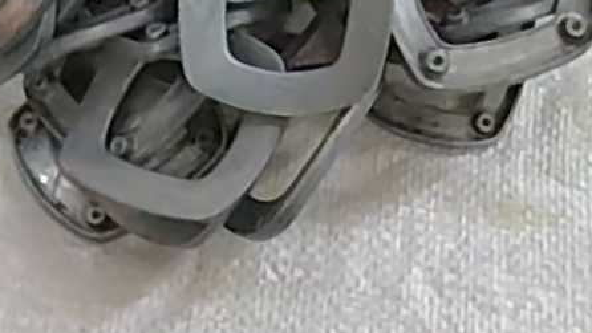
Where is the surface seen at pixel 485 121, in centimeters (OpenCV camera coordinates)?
(6.1, -1.5, 29.3)

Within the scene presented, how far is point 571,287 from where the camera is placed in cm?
28.5

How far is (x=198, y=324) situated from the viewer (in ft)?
0.897

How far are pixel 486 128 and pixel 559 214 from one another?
1.39 inches

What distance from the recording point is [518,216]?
29.0 cm

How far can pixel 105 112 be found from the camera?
26.8 cm

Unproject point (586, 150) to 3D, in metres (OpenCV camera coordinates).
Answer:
(0.094, -0.005, 0.299)

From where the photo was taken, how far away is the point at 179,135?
285mm

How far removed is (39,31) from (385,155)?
114mm

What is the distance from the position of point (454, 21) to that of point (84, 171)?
113 mm

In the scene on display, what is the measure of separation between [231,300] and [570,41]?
12.3 cm

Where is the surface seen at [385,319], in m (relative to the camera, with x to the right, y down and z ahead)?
(0.027, 0.045, 0.277)

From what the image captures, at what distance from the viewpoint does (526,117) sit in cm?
30.1

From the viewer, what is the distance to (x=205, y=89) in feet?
0.807

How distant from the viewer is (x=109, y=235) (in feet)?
0.902

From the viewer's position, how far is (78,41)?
0.258 meters
